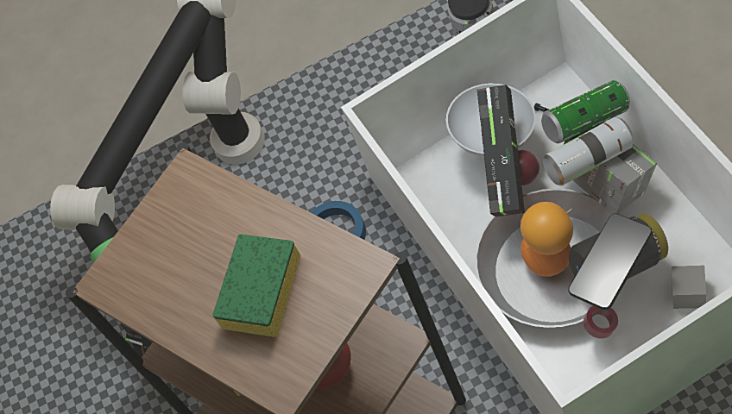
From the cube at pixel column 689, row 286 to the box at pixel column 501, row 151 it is 35 centimeters.
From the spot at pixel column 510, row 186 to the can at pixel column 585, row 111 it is 16 centimeters.
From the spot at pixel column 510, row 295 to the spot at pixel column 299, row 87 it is 57 centimeters.
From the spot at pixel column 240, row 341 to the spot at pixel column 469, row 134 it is 69 centimeters.
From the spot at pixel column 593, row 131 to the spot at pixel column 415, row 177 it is 35 centimeters.
